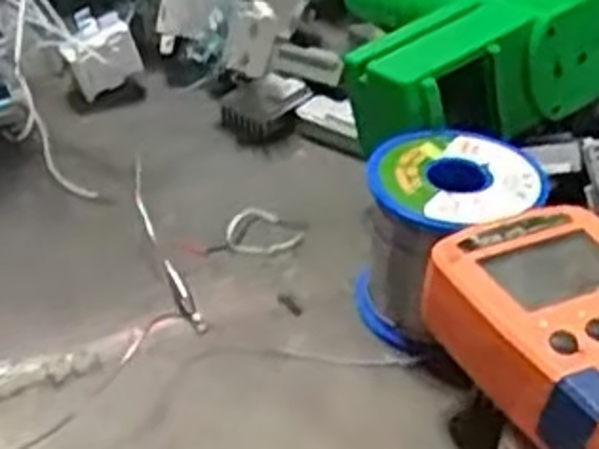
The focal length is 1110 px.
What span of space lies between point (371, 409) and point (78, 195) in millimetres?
178

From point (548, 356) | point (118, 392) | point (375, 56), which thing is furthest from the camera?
point (375, 56)

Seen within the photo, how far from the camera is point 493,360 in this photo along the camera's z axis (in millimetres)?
353

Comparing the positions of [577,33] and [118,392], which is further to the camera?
[577,33]

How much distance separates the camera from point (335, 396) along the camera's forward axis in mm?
413

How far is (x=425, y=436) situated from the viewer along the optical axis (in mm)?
403

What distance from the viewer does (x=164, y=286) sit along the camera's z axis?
45.2 cm

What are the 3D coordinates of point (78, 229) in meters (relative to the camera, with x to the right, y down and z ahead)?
(-0.098, 0.002, 0.485)

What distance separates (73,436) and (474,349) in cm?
14.1

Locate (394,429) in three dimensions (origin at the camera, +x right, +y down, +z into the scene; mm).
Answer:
(34, 74, 404)

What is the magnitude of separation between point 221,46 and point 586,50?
0.553 ft

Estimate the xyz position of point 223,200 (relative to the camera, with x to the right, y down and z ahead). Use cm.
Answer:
(-3.5, -1.1, 49.9)

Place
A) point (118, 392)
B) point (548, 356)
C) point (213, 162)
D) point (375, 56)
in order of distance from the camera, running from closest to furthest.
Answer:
point (548, 356) < point (118, 392) < point (375, 56) < point (213, 162)

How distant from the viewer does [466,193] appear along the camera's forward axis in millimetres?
418

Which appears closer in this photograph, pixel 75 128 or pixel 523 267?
pixel 523 267

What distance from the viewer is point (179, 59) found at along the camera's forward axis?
0.602 meters

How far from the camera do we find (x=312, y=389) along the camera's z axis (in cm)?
41.5

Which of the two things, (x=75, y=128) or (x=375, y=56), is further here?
(x=75, y=128)

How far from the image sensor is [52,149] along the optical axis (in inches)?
21.24

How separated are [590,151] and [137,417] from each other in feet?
0.696

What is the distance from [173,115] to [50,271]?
13.3cm

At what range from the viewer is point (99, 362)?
1.362 feet

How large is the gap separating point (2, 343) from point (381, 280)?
15.1 centimetres
